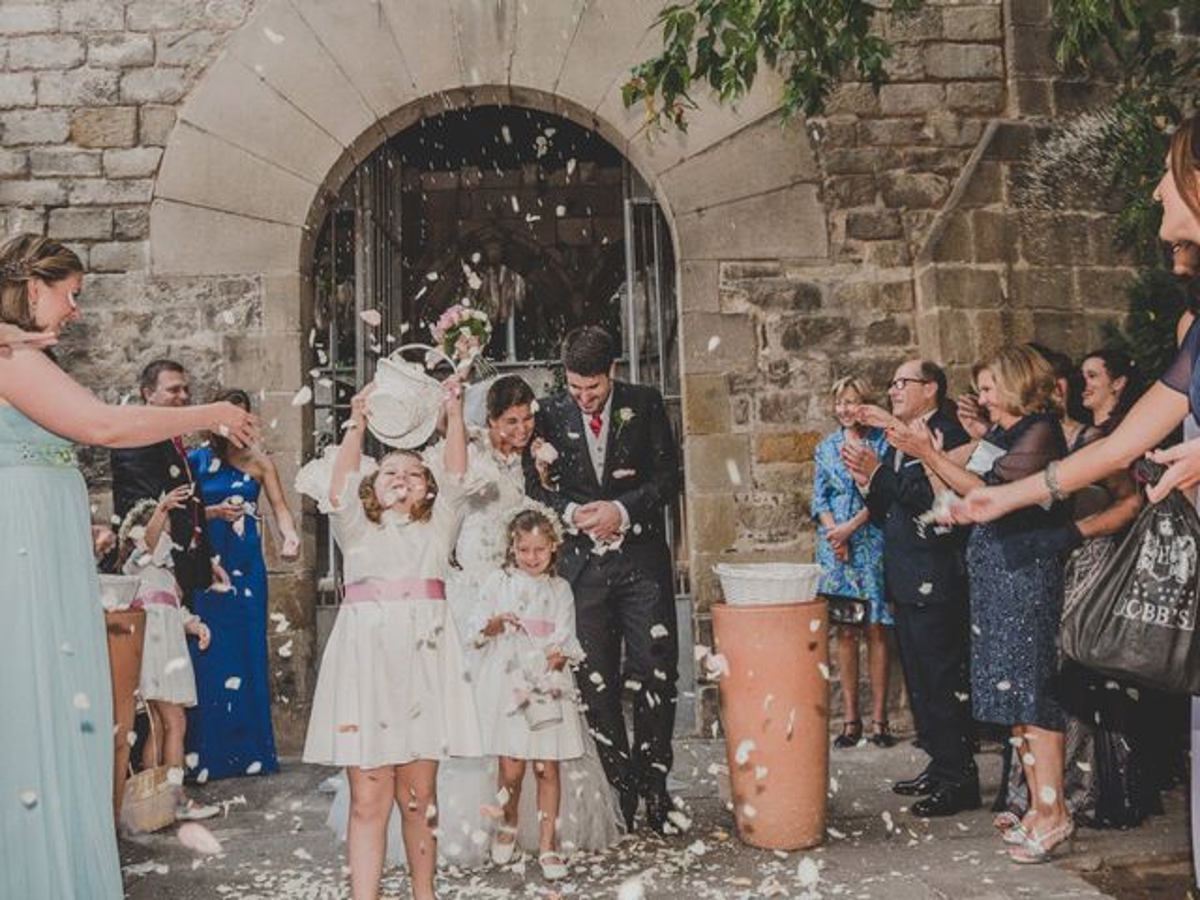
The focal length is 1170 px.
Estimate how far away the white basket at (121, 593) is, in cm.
426.2
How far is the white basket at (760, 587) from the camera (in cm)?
416.0
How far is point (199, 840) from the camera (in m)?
4.406
